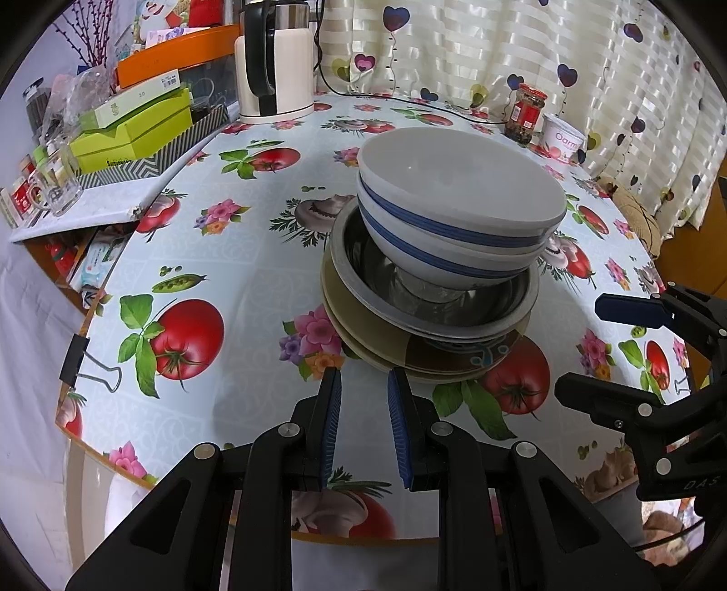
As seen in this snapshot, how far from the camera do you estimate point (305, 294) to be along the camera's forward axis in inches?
7.98

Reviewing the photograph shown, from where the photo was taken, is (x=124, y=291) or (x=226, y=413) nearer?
(x=226, y=413)

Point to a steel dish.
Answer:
(345, 268)

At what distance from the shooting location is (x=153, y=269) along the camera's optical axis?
8.13 inches

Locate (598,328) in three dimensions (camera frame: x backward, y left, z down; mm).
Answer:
(-204, -237, 22)

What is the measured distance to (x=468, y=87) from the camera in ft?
1.569

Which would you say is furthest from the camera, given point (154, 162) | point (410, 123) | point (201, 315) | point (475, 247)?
point (410, 123)

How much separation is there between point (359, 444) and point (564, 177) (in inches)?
22.38

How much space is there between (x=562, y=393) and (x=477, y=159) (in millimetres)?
139

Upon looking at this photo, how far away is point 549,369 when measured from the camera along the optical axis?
17.9 centimetres

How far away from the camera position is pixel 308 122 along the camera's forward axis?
0.388m

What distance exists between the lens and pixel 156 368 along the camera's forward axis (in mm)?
160

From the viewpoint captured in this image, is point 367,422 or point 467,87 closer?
point 367,422

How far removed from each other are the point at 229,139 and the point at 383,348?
0.413m

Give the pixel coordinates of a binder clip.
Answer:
(86,363)

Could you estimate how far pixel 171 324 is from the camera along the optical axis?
0.180 meters

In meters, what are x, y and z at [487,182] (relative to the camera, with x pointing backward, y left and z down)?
(-0.139, -0.073, -0.071)

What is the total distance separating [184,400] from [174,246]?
6.04 inches

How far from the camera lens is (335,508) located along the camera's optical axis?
4.94 inches
